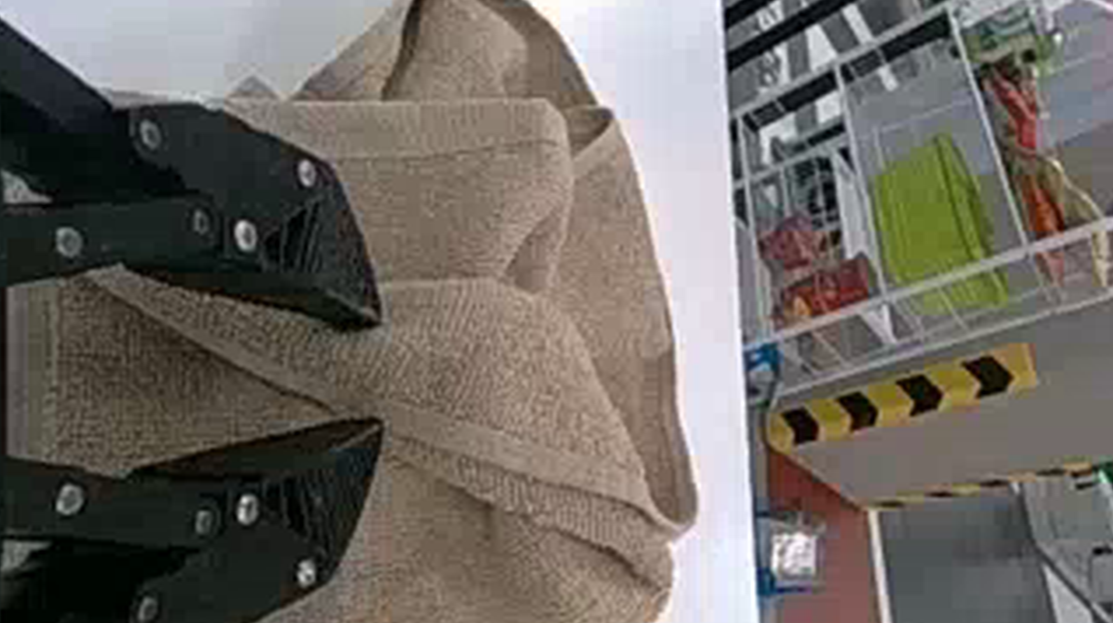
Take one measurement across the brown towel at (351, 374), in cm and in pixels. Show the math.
Real size ≈ 23.8 cm
Endpoints: (22, 374), (673, 374)
Size in the image = 673 - 22 = 651 px
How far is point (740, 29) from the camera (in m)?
3.472
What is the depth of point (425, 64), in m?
0.307
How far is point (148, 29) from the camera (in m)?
0.236
